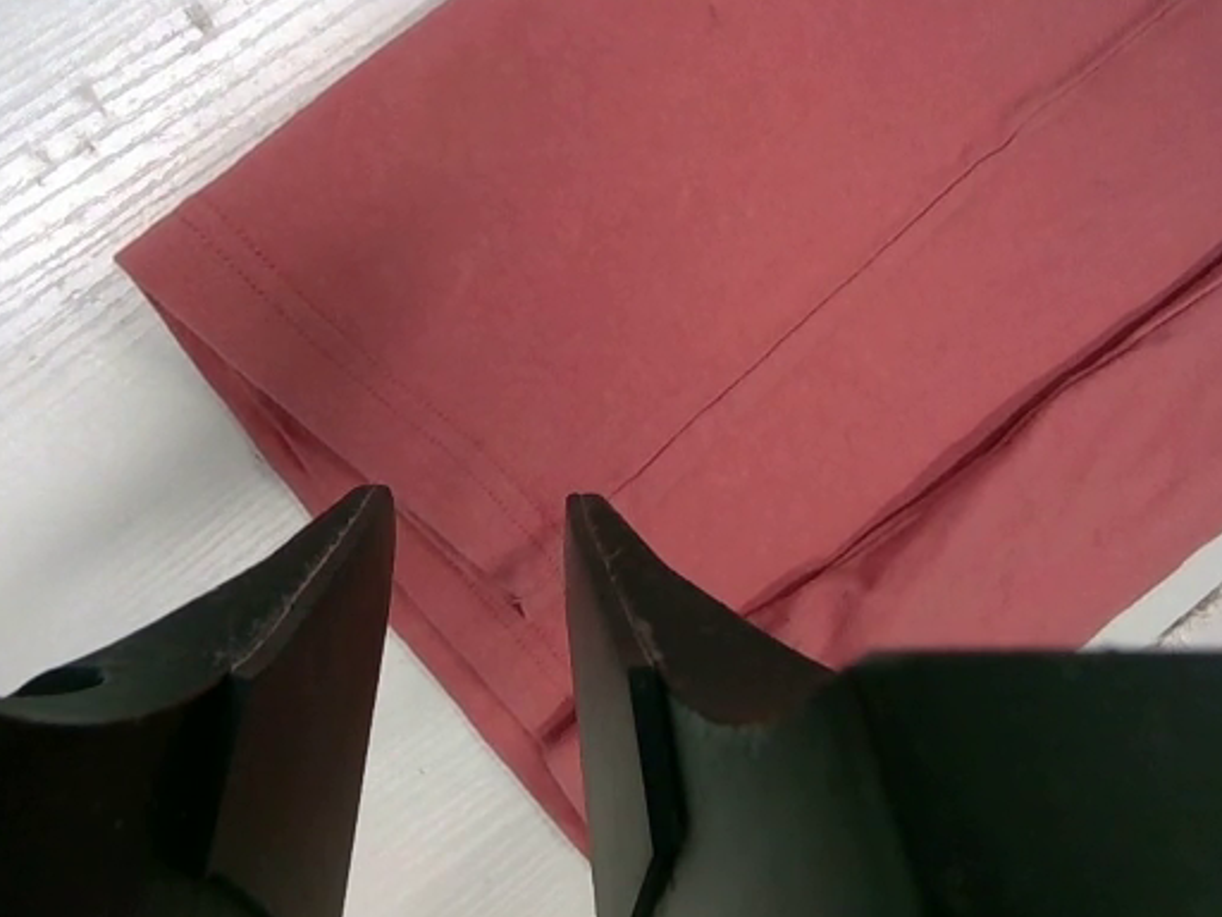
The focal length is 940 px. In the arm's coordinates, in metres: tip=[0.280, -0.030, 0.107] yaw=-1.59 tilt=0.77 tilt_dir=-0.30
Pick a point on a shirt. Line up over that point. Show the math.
Shirt: pixel (762, 175)
Spot straight below the gripper: (400, 419)
Error right in the image: about 0.097 m
Error up in the image: about 0.062 m
Image right, in the arm's axes = (cos(yaw), sin(yaw)) = (cos(-1.59), sin(-1.59)) = (-0.019, -1.000)
Image up, in the arm's axes = (-sin(yaw), cos(yaw)) = (1.000, -0.019)
Move = error right * image right + error up * image up = 0.097 * (-0.019, -1.000) + 0.062 * (1.000, -0.019) = (0.060, -0.098) m
New position = tip + move = (0.280, -0.030) + (0.060, -0.098) = (0.340, -0.128) m
Length of the move = sqrt(0.060^2 + (-0.098)^2) = 0.115 m
Lined up before the move (within 0.02 m)? 0.115 >= 0.02, so no
